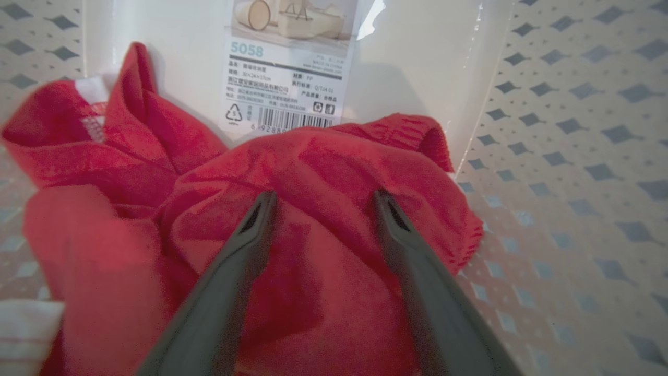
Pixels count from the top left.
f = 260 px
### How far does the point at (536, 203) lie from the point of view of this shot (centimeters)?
About 9.5 cm.

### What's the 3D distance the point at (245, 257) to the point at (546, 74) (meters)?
Somewhere around 0.127 m.

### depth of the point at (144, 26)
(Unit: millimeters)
Roughly 117 mm.

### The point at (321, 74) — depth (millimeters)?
Around 126 mm.

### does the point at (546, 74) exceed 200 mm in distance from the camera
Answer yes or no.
no

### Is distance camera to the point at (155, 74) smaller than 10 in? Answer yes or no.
yes

